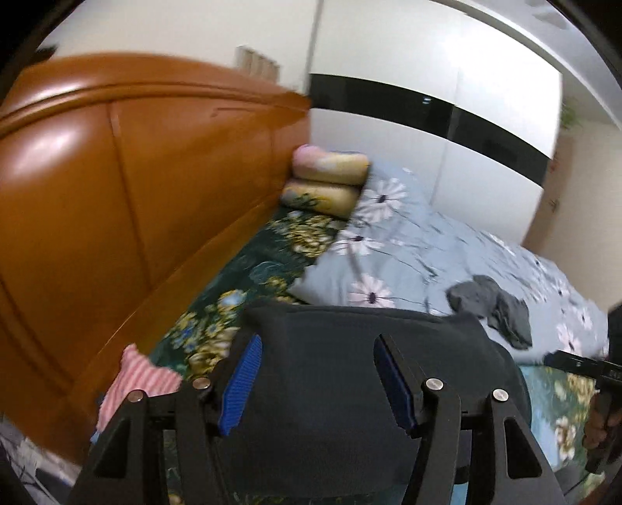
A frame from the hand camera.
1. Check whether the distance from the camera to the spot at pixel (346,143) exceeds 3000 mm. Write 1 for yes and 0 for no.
0
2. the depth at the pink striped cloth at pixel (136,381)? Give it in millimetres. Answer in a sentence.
It's roughly 320 mm from the lens.
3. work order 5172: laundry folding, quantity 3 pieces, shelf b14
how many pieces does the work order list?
it lists 3 pieces.
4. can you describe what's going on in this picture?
a two-jawed black gripper with blue pads is reaching over a bed where a dark grey piece of fabric is laid out. around it are a light blue floral cover, a dark green floral sheet, some rolled-up pastel bedding and a small pink striped cloth. a shiny orange-brown wooden headboard is on the left, and a white wardrobe with a black band stands behind.
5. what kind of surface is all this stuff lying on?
a bed with floral bedding
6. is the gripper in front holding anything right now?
it looks open, over or against the dark grey fabric
